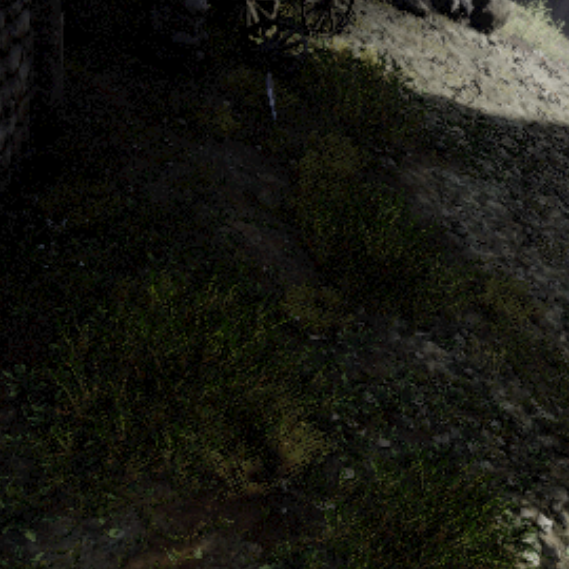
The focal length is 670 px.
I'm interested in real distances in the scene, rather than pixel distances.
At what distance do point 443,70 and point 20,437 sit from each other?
1167 centimetres

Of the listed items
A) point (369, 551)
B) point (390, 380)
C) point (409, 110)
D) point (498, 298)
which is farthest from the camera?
point (409, 110)

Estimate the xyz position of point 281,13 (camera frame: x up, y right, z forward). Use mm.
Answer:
(4354, 79, 12441)

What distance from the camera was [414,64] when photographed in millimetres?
13347

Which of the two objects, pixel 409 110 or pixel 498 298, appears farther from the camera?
pixel 409 110

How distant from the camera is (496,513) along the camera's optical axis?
15.1 ft

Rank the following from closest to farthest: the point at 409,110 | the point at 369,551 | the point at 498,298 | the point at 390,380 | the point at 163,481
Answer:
the point at 369,551 < the point at 163,481 < the point at 390,380 < the point at 498,298 < the point at 409,110

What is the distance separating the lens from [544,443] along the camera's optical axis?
5704 mm

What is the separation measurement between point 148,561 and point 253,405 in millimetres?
1240

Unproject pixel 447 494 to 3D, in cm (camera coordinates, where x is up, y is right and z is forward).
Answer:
(-153, 120, 463)

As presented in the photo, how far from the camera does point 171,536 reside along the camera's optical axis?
3938 mm

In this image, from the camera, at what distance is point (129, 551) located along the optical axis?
3.94m

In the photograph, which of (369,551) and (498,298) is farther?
(498,298)

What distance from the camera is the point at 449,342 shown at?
6.31 m

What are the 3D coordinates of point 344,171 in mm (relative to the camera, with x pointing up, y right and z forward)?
(1275, 774, 8421)

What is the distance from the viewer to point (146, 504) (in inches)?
166

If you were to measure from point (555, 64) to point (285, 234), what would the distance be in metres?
15.6

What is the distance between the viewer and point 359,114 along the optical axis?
9.76 m

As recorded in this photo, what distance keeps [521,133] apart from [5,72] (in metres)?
9.52

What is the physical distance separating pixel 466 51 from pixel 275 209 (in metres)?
10.1

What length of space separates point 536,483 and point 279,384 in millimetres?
2320

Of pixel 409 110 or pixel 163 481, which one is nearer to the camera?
pixel 163 481

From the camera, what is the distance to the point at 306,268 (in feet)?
22.7
